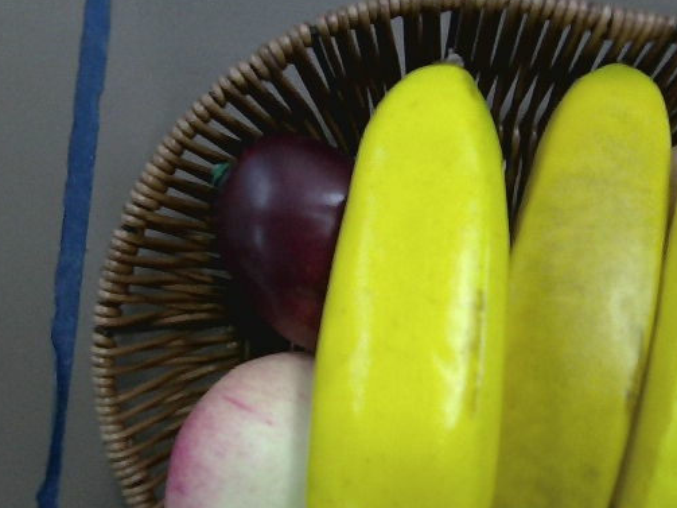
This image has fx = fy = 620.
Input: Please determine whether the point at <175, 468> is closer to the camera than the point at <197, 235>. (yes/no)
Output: Yes.
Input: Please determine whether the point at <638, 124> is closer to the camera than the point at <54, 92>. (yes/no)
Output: Yes.
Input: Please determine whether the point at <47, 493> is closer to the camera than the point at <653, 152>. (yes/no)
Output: No.
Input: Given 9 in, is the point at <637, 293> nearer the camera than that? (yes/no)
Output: Yes.
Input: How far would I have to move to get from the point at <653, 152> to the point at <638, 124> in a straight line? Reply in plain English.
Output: My estimate is 0.4 in.
